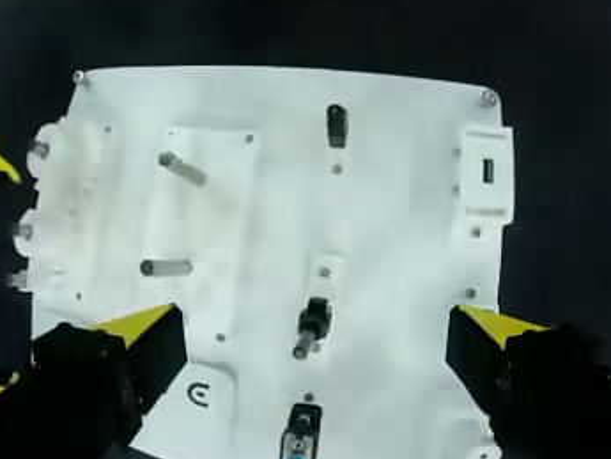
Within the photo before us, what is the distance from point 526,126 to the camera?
0.19 meters

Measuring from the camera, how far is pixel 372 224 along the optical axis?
19.4 cm

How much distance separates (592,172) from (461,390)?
15.4cm

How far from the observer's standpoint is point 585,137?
185 mm

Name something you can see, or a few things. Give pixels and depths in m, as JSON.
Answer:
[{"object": "board stand small black plugs", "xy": [337, 124], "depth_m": 0.163}]

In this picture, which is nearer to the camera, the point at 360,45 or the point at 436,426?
the point at 436,426

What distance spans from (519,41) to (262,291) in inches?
8.93

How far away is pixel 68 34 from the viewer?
0.816 feet

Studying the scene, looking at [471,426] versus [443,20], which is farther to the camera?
[443,20]

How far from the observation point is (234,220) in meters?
0.20

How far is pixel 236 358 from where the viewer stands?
197 mm

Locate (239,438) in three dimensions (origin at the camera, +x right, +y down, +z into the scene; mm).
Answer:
(-39, 123, 192)

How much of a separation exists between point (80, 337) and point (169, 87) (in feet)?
0.63

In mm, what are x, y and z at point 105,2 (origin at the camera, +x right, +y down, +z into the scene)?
(-179, -188, 247)

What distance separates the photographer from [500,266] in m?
0.18

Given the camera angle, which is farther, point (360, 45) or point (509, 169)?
point (360, 45)

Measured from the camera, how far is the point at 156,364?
9.3 cm

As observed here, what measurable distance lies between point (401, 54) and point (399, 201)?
9.4 cm
